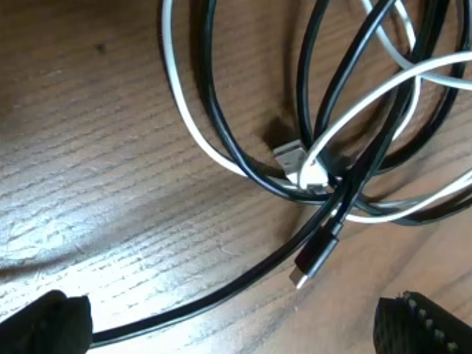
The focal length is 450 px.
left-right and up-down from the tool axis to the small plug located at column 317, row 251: Right 3.4 cm / down 4.2 cm.
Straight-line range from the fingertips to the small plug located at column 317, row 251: 9.4 cm.
